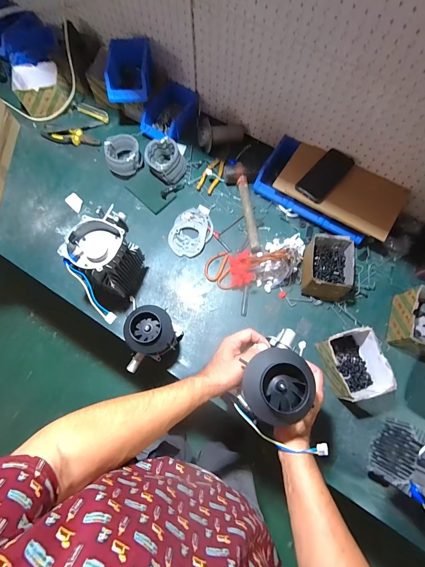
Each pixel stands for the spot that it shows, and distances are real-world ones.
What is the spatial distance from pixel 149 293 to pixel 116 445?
0.47 m

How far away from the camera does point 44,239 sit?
2.805 ft

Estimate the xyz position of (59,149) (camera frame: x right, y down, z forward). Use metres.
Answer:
(-0.507, -0.444, 0.945)

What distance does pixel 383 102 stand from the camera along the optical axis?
2.080 ft

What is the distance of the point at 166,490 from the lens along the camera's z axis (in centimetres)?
31.7

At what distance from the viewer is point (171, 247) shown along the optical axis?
32.73 inches

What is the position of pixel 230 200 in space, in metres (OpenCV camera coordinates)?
(0.055, -0.255, 0.877)

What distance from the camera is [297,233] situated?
82.7 centimetres

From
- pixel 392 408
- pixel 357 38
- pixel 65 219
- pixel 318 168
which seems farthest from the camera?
pixel 65 219

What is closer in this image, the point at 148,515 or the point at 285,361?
the point at 148,515

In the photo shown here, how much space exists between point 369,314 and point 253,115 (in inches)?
26.54

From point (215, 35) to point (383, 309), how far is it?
2.741 ft

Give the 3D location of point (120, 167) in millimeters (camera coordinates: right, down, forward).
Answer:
(-273, -346, 851)

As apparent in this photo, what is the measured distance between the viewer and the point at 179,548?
0.24m

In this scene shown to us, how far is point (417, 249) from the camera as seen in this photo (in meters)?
0.79

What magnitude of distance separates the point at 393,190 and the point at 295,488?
80.8cm

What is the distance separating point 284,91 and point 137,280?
0.63 metres

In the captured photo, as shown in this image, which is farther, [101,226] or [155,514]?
[101,226]

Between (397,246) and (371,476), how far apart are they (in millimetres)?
597

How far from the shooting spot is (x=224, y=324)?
2.533 feet

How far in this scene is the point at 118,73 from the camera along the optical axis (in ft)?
2.82

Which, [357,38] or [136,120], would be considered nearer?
[357,38]

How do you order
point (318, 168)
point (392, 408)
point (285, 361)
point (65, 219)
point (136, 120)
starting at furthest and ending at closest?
point (136, 120)
point (65, 219)
point (318, 168)
point (392, 408)
point (285, 361)
